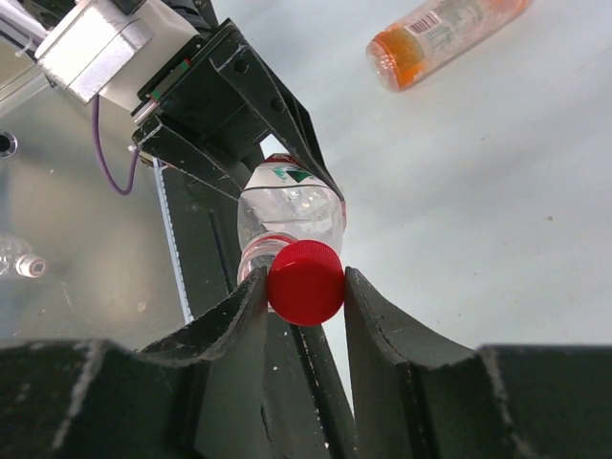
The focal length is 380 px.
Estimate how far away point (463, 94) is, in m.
0.414
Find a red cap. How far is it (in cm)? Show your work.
Pixel: (307, 273)
Opposite edges: (306, 240), (306, 325)
Size in the image = 325 − 240 = 85 px
Real size ≈ 3.2 cm
Depth = focal length × real size ÷ size in the image = 380 × 3.2 ÷ 85 = 14.3 cm
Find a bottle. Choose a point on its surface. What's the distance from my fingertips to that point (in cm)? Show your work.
Where the fingertips would meet: pixel (307, 274), depth ≈ 14.9 cm
Bottle: pixel (292, 217), depth ≈ 21.2 cm
Ahead = object depth − fingertip depth = 21.2 − 14.9 = 6.3 cm
Right of the fingertips ≈ -0.9 cm
Down from the fingertips ≈ -2.5 cm
Total distance = √(ahead² + right² + down²) = √(6.3² + (-0.9)² + (-2.5)²) = 6.8 cm
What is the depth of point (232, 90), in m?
0.231
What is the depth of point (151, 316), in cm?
47.5
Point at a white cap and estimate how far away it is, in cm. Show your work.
Pixel: (31, 265)
Opposite edges: (27, 277), (34, 255)
Size in the image = √((34 − 27)² + (277 − 255)²) = 23 px
Real size ≈ 3.2 cm
Depth = focal length × real size ÷ size in the image = 380 × 3.2 ÷ 23 = 52.9 cm
